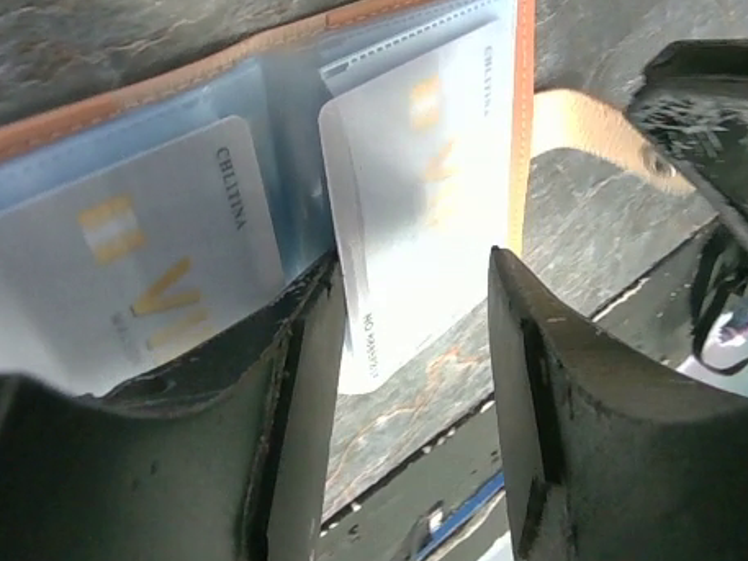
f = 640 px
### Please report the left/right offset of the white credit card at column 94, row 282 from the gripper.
About 5.3 cm to the left, I think.

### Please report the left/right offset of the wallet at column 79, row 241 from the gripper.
About 5.3 cm to the left, I think.

